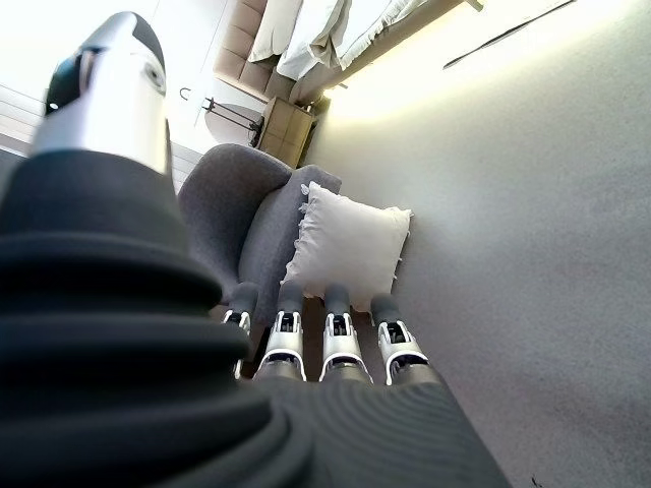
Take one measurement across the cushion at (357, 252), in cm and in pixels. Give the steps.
True size ~ 36.1 cm
Endpoints: (299, 236), (397, 264)
Size in the image = sqrt((397 - 299)**2 + (264 - 236)**2) = 102 px
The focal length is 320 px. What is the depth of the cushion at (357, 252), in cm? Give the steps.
Depth = focal length * true size / size in the image = 320 * 36.1 / 102 = 113.3 cm
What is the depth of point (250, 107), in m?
2.959
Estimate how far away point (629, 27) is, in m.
0.794
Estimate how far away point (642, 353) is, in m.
0.562
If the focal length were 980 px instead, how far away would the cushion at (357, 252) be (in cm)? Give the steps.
Depth = focal length * true size / size in the image = 980 * 36.1 / 102 = 346.8 cm
